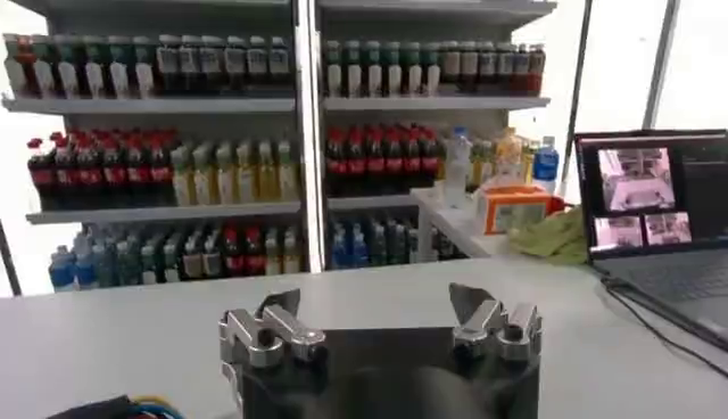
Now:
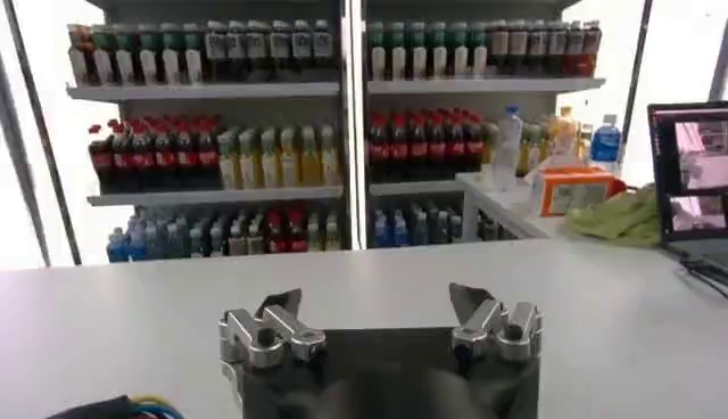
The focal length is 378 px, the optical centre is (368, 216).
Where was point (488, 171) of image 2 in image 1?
[440, 187]
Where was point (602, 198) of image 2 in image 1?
[540, 217]
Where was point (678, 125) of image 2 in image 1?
[601, 152]
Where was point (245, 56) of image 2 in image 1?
[199, 71]
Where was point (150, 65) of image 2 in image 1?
[97, 78]
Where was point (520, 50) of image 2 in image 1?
[471, 70]
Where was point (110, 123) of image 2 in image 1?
[53, 137]
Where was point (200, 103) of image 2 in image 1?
[152, 117]
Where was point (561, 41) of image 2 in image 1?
[509, 62]
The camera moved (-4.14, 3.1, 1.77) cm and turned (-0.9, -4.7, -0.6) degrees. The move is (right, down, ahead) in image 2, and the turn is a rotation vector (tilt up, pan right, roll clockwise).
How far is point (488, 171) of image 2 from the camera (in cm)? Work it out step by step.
Same point in image 1: (440, 187)
Lens distortion: small
With the camera's turn undone = (440, 187) rotated by (0.9, 4.7, 0.6) degrees = (473, 181)
Parallax in x = 473 - 488 = -15 px
Pixels from centre = 473 - 368 = 105 px
Depth = (focal length · move right - pixels from centre · move ahead) / parallax = (378 · (-4.14) - 105 · 1.77) / (-15) = (-1564.92 - 185.85) / (-15) = -1750.77 / (-15) = 116.7 cm
